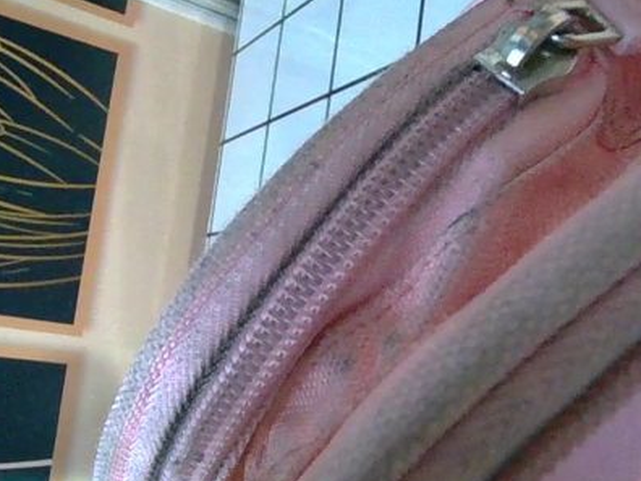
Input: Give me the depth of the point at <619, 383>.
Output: From the lens, the point at <619, 383> is about 5.9 cm away.
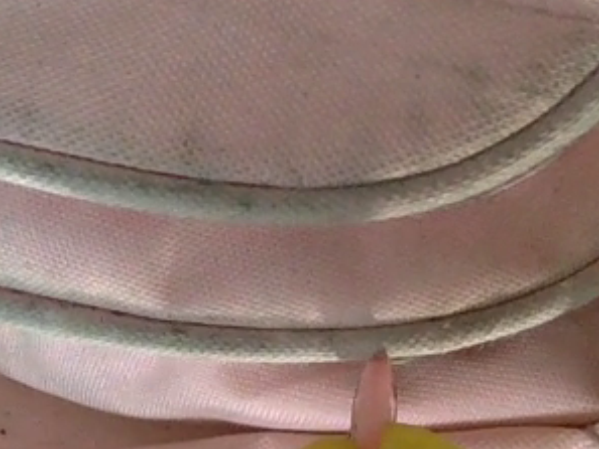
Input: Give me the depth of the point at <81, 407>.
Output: From the lens, the point at <81, 407> is about 15.7 cm away.
